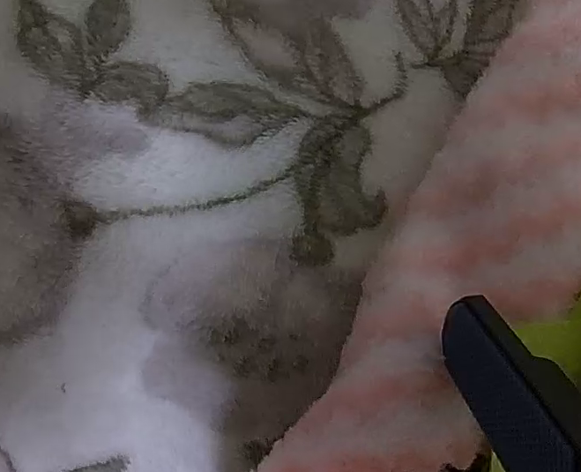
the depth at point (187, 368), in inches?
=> Approx. 5.5 inches.
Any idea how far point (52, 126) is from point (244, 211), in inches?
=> Approx. 2.1 inches.
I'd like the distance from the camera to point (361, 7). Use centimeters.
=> Approx. 14.6 centimeters.
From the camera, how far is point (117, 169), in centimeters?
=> Approx. 12.9 centimeters.
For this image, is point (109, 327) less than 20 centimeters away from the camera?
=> Yes.
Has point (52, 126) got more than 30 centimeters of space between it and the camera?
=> No.
